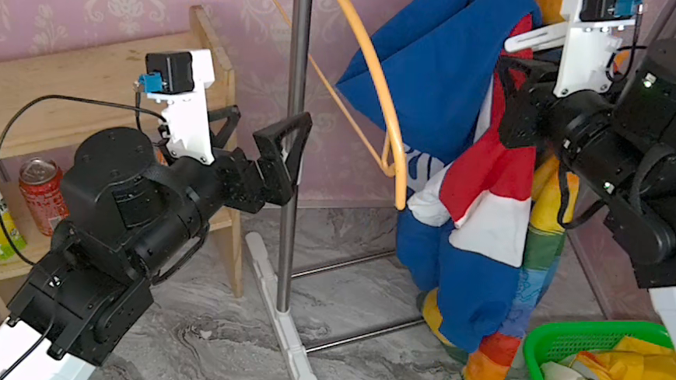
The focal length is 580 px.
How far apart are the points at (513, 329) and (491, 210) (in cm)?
20.0
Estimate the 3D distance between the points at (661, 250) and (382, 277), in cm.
70.2
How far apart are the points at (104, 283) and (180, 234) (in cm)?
7.7
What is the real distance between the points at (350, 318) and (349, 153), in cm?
33.8
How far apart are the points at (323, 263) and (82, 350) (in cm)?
70.4
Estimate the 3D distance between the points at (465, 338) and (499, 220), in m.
0.228
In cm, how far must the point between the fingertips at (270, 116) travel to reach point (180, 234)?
16.4
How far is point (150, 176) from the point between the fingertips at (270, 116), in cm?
20.2
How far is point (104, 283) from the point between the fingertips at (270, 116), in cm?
23.9
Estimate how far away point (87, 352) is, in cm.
43.3
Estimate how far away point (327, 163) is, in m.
1.175
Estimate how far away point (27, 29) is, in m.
0.966
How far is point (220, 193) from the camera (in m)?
0.501
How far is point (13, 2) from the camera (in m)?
0.931
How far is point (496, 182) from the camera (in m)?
0.615
